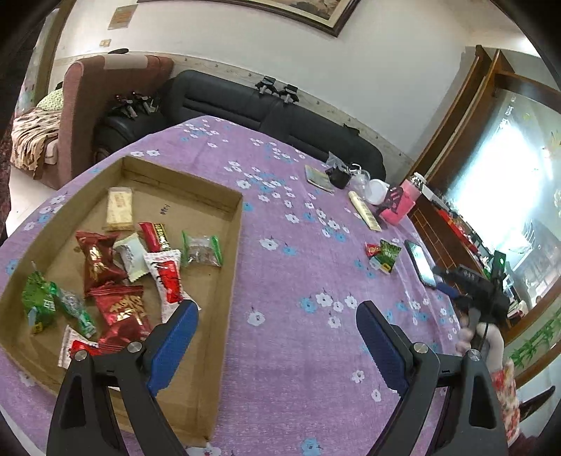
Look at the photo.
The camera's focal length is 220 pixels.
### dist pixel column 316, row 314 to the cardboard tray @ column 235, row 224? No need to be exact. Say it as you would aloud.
fifteen centimetres

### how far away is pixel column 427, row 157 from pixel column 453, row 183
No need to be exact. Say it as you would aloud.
thirty-three centimetres

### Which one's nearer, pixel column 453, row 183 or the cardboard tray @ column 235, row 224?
the cardboard tray @ column 235, row 224

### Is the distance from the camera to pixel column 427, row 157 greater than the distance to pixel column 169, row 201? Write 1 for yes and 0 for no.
1

